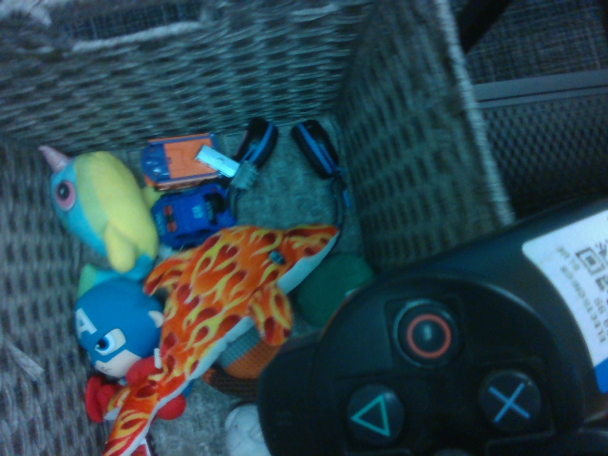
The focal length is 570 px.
Query: How far is the spot at 205,411 from where the picture was taken, in centimeters? No need to be exact.
Result: 33
